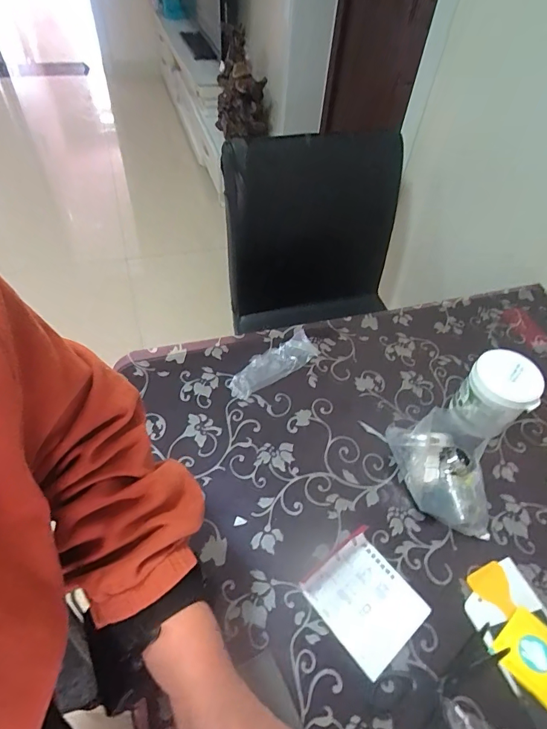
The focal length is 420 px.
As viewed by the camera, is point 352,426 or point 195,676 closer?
point 195,676

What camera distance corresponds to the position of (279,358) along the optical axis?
65.8cm

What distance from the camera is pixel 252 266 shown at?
1184 millimetres

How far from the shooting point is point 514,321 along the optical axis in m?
0.76

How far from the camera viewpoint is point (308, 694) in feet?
1.33

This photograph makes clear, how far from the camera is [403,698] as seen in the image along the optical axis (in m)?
0.41

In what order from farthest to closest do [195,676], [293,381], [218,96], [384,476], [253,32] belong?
[218,96]
[253,32]
[293,381]
[384,476]
[195,676]

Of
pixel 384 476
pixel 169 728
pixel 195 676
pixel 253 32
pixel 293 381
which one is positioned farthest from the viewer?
pixel 253 32

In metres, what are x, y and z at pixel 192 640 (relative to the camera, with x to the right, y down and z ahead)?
(-0.053, 0.181, 0.277)

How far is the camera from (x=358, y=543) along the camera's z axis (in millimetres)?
494

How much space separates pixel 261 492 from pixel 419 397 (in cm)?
28.2

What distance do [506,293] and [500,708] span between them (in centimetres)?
65.3

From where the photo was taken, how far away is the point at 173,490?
0.32 m

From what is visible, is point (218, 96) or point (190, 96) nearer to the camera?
point (218, 96)

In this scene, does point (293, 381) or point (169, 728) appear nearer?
point (169, 728)

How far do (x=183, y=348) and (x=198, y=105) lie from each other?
1.99 metres

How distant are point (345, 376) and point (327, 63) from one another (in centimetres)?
118.8

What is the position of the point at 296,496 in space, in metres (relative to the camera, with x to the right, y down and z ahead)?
(0.029, 0.164, 0.525)

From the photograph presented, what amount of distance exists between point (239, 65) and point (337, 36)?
836 mm

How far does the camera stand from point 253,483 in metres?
0.53

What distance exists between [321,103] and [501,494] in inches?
59.14

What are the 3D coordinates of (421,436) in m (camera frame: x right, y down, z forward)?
(0.182, 0.088, 0.519)

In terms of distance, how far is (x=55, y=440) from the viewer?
0.919 ft
